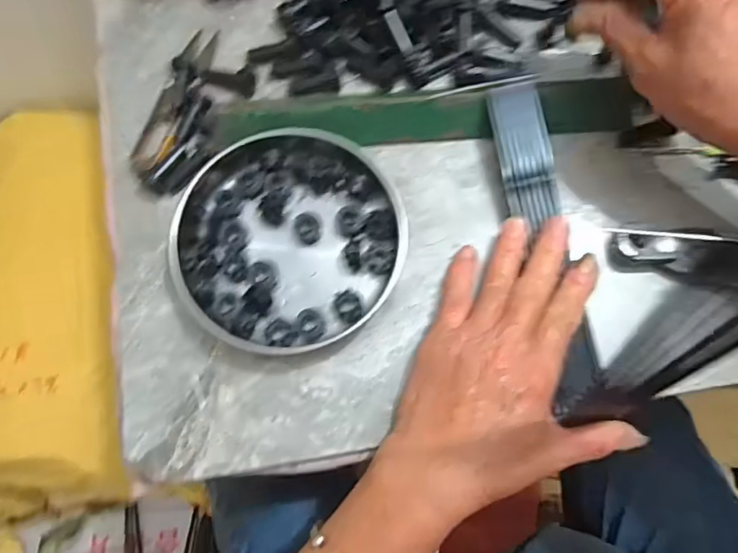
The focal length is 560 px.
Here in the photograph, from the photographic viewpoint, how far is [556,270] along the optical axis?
1.078 feet

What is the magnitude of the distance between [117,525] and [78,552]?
0.09 meters

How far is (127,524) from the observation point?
3.553ft

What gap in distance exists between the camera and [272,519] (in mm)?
449

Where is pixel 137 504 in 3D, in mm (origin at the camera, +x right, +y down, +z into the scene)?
(-449, 442, 1088)

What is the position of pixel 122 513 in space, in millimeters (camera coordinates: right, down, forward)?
(-481, 461, 1093)

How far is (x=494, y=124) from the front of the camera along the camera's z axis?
0.36m

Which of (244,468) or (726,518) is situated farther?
(726,518)

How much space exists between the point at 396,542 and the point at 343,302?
5.45 inches

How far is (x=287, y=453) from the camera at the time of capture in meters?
0.34

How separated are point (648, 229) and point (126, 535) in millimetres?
1110

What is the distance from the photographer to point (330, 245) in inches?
14.61

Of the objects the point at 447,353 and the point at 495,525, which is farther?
the point at 495,525

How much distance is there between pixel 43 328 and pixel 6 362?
0.07 metres

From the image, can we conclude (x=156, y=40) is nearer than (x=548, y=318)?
No

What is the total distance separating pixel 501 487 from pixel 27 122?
0.84m

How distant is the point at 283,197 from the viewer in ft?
1.23

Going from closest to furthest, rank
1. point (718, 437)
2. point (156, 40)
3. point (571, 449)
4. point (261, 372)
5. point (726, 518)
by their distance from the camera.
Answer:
point (571, 449) → point (261, 372) → point (156, 40) → point (726, 518) → point (718, 437)

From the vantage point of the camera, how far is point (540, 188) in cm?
35.3

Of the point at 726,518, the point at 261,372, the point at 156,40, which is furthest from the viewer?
the point at 726,518

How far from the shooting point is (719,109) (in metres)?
0.28

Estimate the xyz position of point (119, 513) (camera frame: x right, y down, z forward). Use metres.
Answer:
(-0.484, 0.460, 1.090)

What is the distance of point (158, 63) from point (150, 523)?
0.96 m
